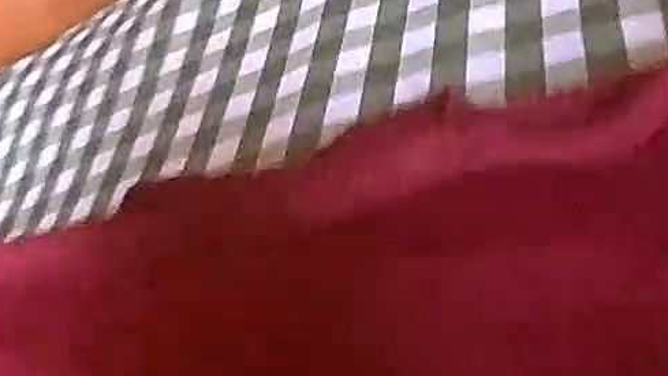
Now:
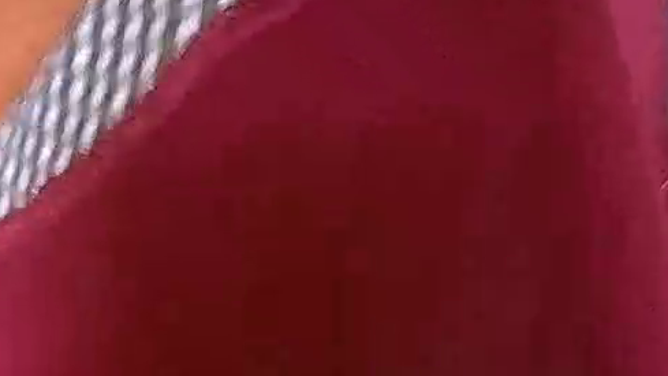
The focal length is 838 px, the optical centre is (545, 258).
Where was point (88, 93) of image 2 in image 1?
[187, 74]
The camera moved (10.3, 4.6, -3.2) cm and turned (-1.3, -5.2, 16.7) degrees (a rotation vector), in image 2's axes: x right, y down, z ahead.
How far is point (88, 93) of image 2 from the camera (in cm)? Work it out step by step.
In image 1: (187, 74)
Lens distortion: too large to triangulate
Depth by eye ≈ 42.8 cm
